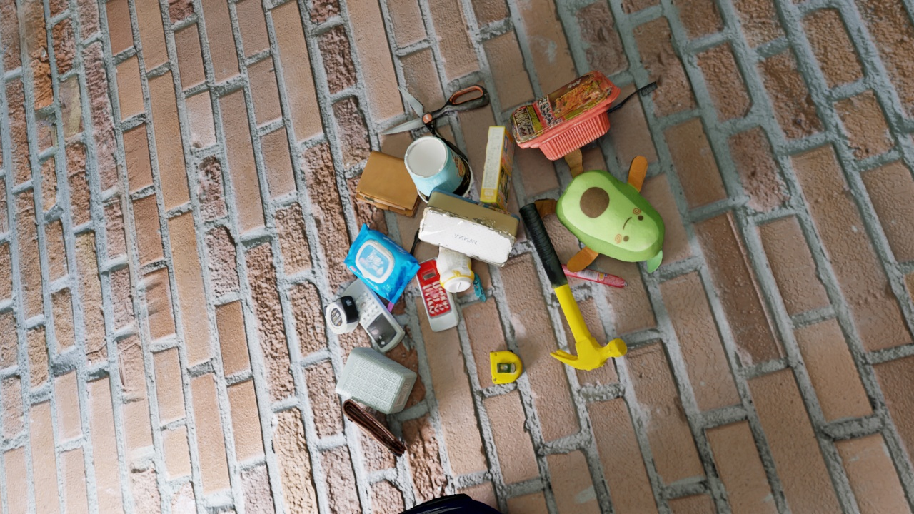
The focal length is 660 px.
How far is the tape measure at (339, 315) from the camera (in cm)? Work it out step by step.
Edge pixels: (342, 296), (342, 334)
Physical span parallel to the image plane ≈ 7.3 cm
Apparent span = 334 - 296 = 38 px
Distance = focal length * physical span / apparent span = 660 * 7.3 / 38 = 126.8 cm
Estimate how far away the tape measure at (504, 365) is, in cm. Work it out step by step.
Edge pixels: (505, 350), (505, 384)
Physical span parallel to the image plane ≈ 5.9 cm
Apparent span = 384 - 350 = 34 px
Distance = focal length * physical span / apparent span = 660 * 5.9 / 34 = 114.5 cm
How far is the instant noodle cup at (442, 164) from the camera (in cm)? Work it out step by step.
Edge pixels: (405, 168), (470, 169)
Physical span parallel to the image plane ≈ 11.6 cm
Apparent span = sqrt((470 - 405)^2 + (169 - 168)^2) = 65 px
Distance = focal length * physical span / apparent span = 660 * 11.6 / 65 = 117.8 cm
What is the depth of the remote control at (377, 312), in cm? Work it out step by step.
Edge pixels: (348, 286), (394, 347)
Physical span parallel to the image plane ≈ 14.6 cm
Apparent span = sqrt((394 - 348)^2 + (347 - 286)^2) = 76 px
Distance = focal length * physical span / apparent span = 660 * 14.6 / 76 = 126.8 cm
